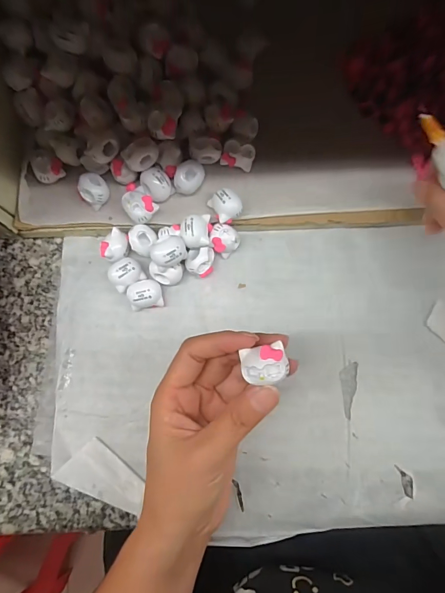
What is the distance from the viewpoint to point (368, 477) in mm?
261

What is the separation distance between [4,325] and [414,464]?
12.75 inches

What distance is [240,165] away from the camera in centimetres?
29.0

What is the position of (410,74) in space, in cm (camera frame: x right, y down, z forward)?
(14.9, -17.6, 29.3)

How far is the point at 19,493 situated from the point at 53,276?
0.16m

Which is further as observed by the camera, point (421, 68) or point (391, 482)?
point (421, 68)

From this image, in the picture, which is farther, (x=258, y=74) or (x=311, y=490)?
(x=258, y=74)

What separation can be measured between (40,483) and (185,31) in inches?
14.25

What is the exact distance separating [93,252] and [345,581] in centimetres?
29.3

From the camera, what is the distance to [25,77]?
0.27m

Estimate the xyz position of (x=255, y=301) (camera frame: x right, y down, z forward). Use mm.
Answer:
(26, 4, 290)

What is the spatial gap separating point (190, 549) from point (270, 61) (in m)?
0.36

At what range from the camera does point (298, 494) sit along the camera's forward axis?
26.2 cm

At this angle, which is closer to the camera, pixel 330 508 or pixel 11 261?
pixel 330 508

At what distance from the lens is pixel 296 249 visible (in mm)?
295

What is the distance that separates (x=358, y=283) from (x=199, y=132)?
16.8 centimetres

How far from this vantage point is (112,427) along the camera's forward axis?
10.72 inches

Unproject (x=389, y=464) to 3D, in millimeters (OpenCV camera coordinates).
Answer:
(118, 119, 262)

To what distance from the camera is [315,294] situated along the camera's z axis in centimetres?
28.7

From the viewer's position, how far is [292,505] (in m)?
0.26

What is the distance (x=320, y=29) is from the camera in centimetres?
30.9
